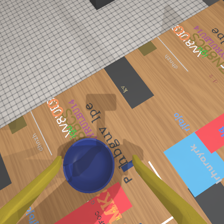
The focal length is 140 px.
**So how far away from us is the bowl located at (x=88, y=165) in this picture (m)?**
0.246 meters.

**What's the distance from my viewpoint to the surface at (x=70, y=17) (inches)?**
53.5 inches.

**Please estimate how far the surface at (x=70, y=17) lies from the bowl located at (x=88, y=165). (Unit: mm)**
1563 millimeters.

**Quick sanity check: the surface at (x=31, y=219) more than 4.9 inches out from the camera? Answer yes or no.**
Yes.

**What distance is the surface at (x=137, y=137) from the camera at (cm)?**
26.2 centimeters.

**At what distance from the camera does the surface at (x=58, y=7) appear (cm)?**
139.2 centimeters.

